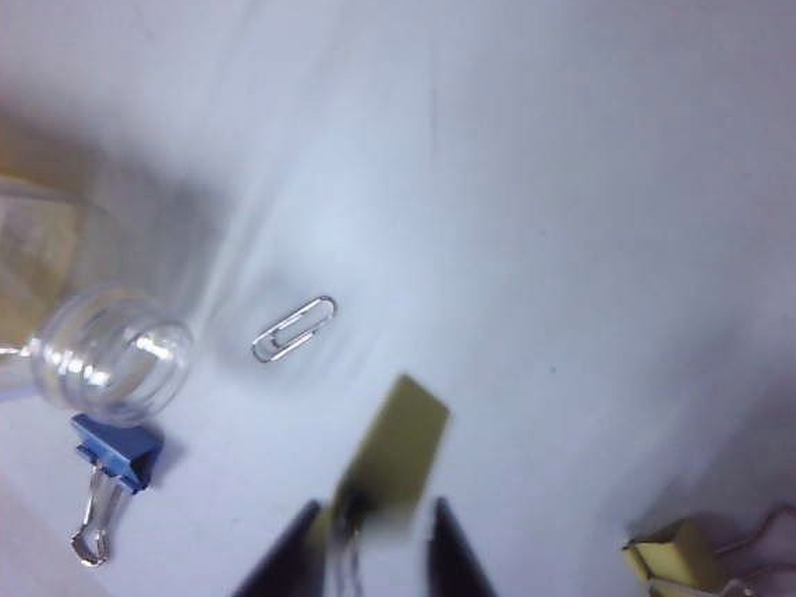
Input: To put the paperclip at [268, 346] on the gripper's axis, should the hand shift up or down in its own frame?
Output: down
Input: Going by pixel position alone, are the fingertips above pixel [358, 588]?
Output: yes
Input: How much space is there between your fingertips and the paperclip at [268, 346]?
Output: 3.6in
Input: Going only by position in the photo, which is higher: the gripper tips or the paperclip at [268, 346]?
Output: the paperclip at [268, 346]
